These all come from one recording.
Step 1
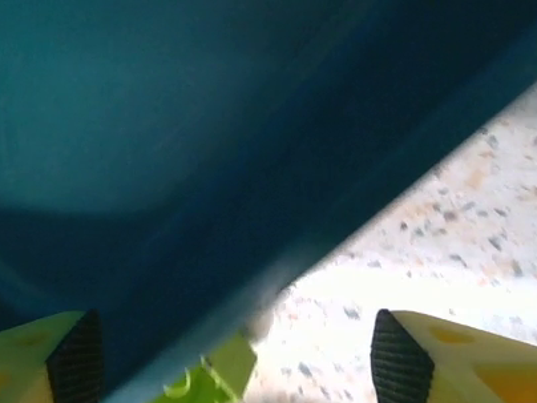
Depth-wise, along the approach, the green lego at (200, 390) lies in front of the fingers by 4 centimetres.
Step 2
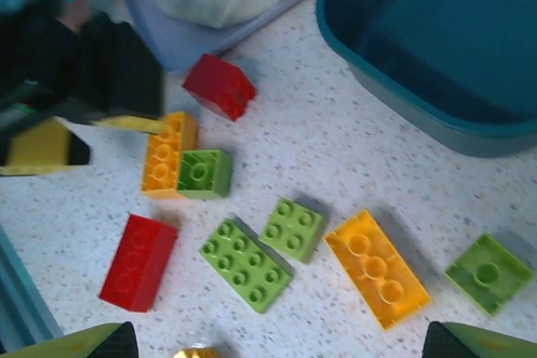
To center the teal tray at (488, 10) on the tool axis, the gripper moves 14 centimetres to the right and 5 centimetres up.
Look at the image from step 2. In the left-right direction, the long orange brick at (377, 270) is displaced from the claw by 6 centimetres to the right.
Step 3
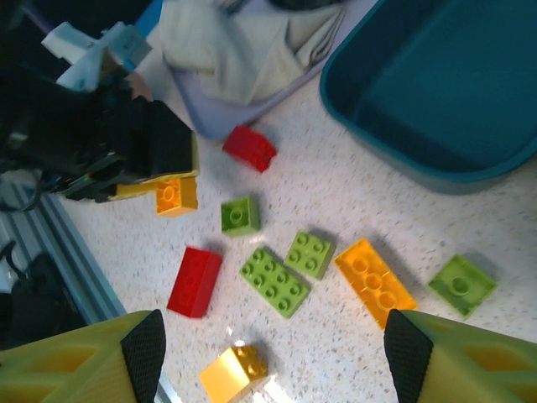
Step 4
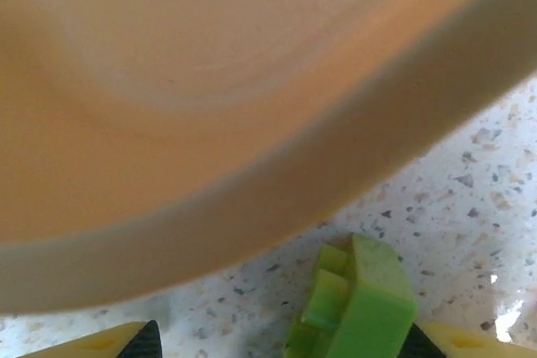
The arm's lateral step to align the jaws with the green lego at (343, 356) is 1 centimetre to the right.
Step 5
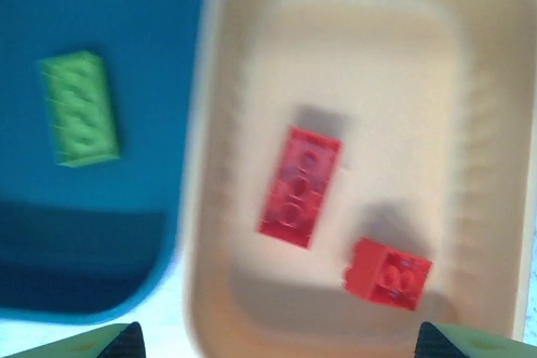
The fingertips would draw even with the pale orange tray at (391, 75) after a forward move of 20 centimetres.
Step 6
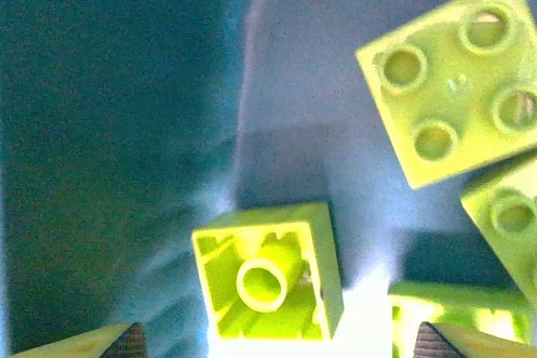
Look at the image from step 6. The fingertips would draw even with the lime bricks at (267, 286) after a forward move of 2 centimetres.
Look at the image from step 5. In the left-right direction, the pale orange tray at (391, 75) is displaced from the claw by 7 centimetres to the right.
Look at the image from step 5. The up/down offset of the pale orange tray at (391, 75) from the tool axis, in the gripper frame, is 2 centimetres up.
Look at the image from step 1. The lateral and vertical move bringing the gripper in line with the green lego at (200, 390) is 1 centimetre to the left and 6 centimetres down.
